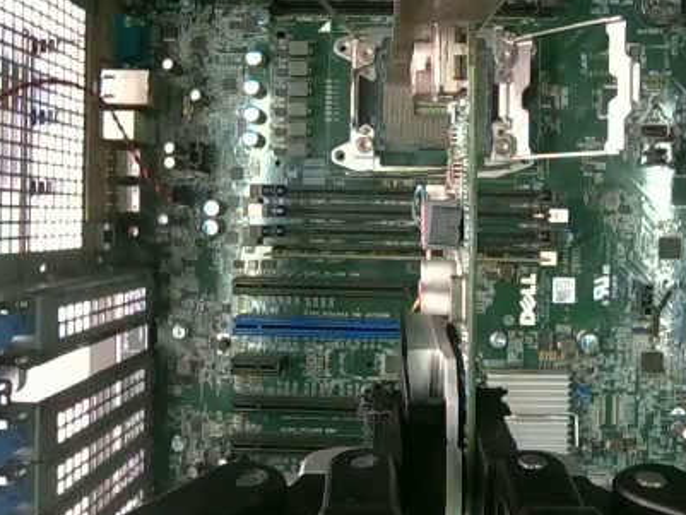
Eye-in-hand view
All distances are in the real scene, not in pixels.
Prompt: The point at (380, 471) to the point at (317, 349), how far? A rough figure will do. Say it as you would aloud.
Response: twenty-four centimetres

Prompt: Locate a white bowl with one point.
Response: not in this picture

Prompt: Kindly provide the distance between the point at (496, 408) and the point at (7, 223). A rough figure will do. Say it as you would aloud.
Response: twenty-one centimetres

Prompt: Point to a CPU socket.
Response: (505, 100)

